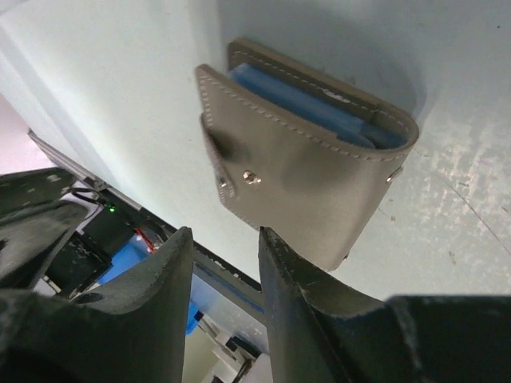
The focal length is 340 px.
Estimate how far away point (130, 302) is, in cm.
7.2
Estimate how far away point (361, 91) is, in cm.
10.6
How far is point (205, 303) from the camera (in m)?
0.70
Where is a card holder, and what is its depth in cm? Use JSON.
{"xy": [303, 183], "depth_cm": 12.1}
